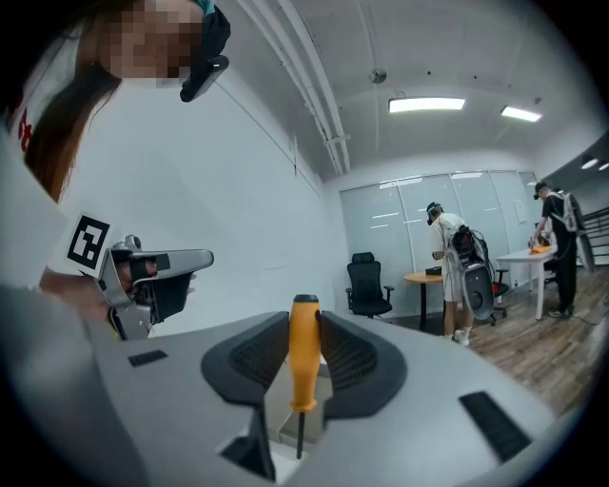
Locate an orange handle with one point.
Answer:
(304,354)

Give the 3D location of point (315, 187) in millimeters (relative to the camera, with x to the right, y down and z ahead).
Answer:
(163, -818, 2072)

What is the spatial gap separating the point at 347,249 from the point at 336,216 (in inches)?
24.63

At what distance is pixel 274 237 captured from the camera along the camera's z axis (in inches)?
37.16

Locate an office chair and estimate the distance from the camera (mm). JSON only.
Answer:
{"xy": [369, 285], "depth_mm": 1929}

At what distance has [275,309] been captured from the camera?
2.698 ft

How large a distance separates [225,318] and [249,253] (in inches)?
13.10

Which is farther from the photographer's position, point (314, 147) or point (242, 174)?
point (314, 147)

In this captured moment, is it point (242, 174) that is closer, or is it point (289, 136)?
point (242, 174)

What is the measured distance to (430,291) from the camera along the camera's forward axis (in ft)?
5.780

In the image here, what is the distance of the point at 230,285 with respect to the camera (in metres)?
0.571

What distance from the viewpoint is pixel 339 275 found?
235.6cm

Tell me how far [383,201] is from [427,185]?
850 mm

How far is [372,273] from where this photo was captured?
1.965 metres

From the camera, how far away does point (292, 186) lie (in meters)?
1.330

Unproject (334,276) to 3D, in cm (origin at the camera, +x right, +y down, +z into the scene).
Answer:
(51.0, 58.5, 238.3)

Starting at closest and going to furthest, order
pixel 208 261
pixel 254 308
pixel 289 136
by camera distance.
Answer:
pixel 208 261 → pixel 254 308 → pixel 289 136

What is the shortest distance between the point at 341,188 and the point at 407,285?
2.029 meters

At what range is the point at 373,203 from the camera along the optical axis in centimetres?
229.5
